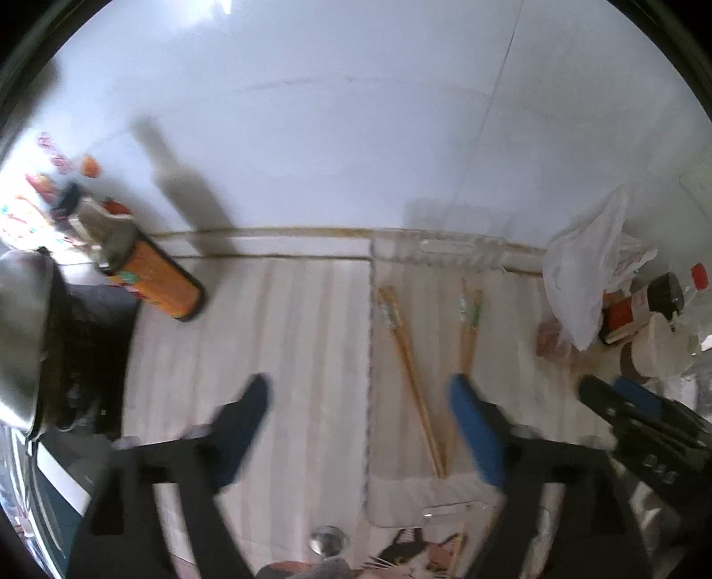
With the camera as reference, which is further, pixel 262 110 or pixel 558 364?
pixel 558 364

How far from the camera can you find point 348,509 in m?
0.231

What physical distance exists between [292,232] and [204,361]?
0.187 m

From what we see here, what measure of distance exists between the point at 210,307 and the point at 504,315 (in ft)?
1.192

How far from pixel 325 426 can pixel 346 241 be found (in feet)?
0.683

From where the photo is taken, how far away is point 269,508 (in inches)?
8.99

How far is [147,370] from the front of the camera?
0.900ft

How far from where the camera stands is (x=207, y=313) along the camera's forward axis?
30.2 centimetres

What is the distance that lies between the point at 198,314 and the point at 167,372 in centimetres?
8.8

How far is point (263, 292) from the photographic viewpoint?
0.311 metres

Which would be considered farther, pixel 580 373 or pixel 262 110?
pixel 580 373

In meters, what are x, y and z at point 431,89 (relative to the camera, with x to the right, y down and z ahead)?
(0.051, -0.147, 0.142)

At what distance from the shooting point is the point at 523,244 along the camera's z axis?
0.292m

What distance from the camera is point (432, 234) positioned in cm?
29.6

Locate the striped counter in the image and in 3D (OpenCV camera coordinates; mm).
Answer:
(285, 321), at (-83, 23, 300)

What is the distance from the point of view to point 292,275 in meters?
0.319

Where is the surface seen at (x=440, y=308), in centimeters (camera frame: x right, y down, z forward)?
(9.3, 0.9, 30.1)

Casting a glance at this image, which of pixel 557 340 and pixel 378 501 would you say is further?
pixel 557 340
